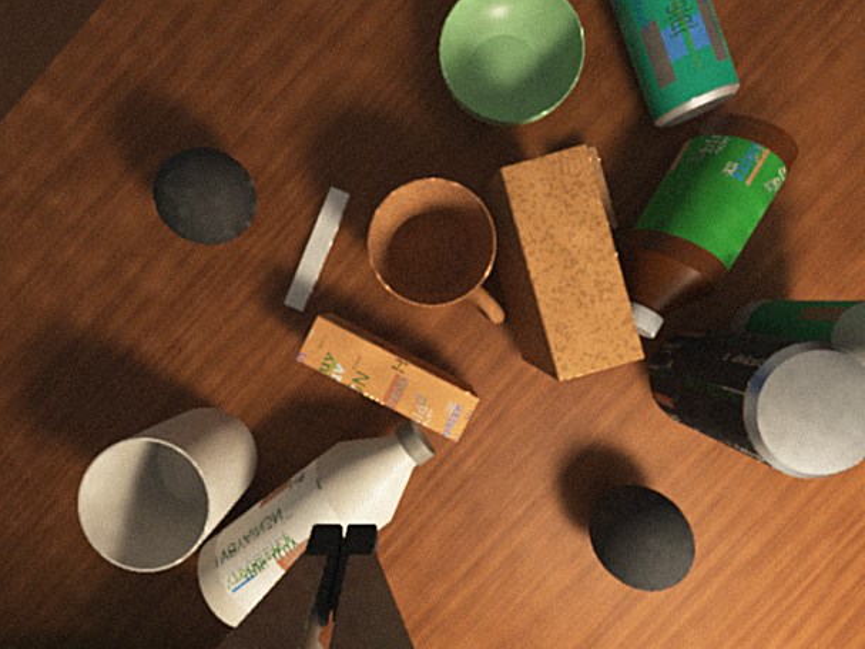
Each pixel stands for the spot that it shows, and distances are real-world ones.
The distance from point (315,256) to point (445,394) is 143 mm.
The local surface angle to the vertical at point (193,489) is 90°.
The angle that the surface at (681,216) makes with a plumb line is 51°.
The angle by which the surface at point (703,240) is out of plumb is 84°.
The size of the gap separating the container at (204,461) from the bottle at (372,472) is 8 mm.
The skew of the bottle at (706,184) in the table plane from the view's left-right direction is 59°.
